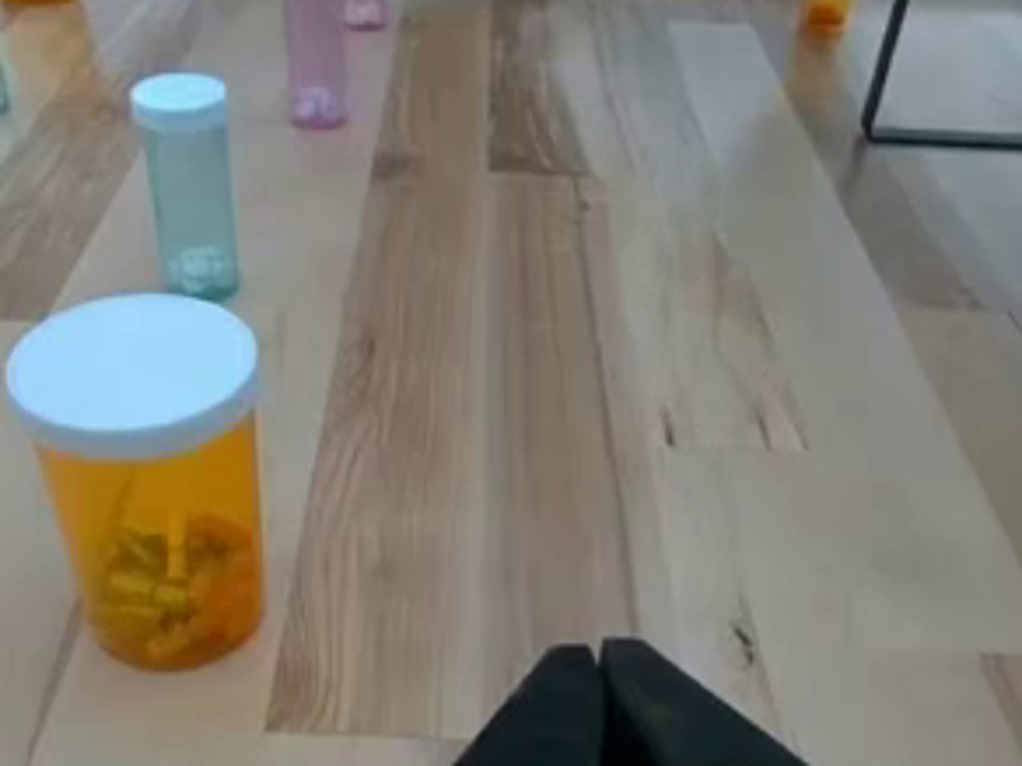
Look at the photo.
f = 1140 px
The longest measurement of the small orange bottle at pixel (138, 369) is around eight centimetres.
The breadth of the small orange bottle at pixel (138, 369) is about four centimetres.
